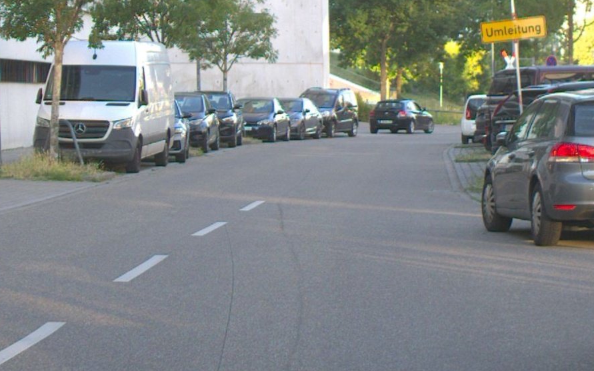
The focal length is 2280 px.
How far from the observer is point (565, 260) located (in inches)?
822

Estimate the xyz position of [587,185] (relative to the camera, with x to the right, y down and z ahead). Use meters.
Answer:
(2.69, -0.01, 21.37)

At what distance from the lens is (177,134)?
45.8 m

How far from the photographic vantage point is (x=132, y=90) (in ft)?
147

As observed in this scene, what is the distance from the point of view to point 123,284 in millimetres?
18128

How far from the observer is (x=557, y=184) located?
22.0m

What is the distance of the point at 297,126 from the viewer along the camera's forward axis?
243 ft

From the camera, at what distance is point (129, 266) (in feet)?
65.6

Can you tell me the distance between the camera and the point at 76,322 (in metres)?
15.2

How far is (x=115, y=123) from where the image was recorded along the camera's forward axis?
140ft
